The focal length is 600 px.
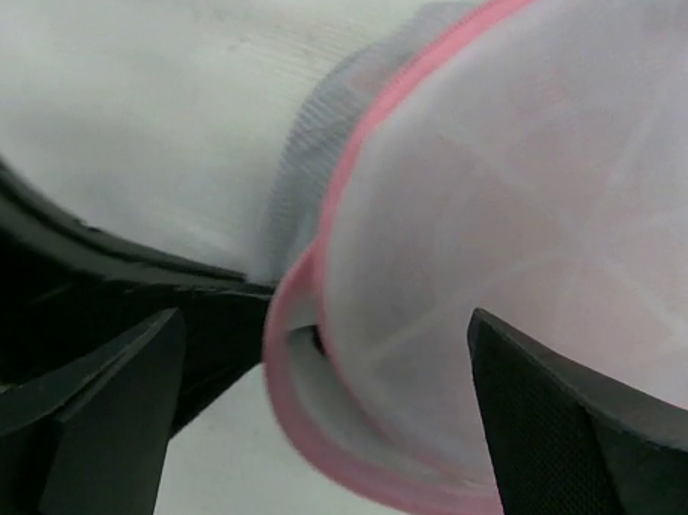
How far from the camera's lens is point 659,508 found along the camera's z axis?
68 millimetres

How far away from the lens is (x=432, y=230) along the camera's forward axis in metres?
0.142

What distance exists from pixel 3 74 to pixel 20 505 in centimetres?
32.2

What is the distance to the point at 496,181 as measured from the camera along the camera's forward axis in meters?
0.140

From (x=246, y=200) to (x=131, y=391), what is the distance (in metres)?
0.192

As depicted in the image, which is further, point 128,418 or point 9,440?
point 128,418

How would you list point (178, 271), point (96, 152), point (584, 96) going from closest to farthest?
point (584, 96) → point (178, 271) → point (96, 152)

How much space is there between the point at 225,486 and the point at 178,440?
0.034 metres

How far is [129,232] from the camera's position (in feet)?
1.014

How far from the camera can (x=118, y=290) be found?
16.6 cm

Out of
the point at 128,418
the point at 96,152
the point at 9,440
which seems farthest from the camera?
the point at 96,152

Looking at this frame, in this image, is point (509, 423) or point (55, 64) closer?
point (509, 423)

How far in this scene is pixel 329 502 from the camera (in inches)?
11.50

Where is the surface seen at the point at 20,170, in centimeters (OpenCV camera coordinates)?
(-18.1, -4.9, 32.5)

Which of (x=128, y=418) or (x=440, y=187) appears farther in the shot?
(x=440, y=187)

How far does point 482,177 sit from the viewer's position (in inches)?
5.46

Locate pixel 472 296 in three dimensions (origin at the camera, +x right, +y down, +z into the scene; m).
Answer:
(0.032, 0.010, 0.153)

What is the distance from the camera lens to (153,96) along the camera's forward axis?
0.301 meters

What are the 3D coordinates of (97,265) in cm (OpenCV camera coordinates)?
(-7.0, 0.2, 16.8)

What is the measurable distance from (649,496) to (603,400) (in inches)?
0.86

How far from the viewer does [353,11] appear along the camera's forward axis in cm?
27.3

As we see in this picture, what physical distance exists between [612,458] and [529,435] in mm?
31
